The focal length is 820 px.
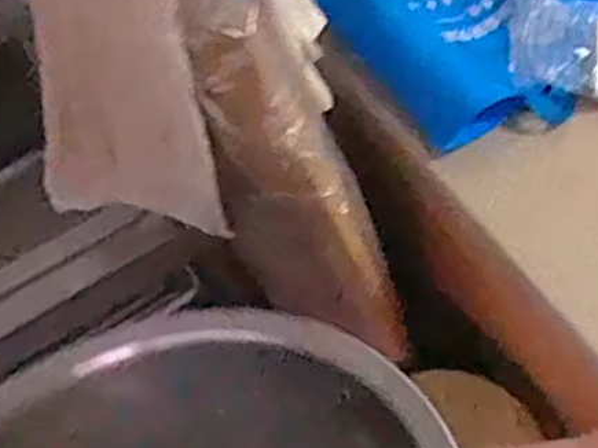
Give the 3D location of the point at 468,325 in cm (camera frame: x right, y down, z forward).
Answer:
(22.1, 13.1, 105.2)

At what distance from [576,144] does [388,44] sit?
251 millimetres

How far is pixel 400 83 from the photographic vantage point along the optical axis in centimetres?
96.0

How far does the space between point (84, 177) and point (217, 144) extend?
0.173 m

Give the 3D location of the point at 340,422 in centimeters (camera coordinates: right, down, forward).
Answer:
(3.3, 14.6, 62.0)

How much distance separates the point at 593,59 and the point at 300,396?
0.533m

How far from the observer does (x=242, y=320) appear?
55.9cm

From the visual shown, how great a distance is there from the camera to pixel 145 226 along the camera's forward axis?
0.872m

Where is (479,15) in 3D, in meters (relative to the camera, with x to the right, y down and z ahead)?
(0.225, -0.261, 0.996)

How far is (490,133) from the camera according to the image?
36.26 inches

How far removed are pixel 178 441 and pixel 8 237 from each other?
2.241ft

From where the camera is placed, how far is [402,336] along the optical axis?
3.403 feet

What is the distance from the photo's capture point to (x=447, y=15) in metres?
0.998

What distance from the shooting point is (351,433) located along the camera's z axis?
2.016 ft

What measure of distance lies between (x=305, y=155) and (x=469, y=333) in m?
0.471

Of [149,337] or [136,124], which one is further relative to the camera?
[136,124]

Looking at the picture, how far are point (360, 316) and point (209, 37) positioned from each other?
56.5 centimetres

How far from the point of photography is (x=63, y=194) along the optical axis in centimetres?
82.5

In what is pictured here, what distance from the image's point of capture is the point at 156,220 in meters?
0.867
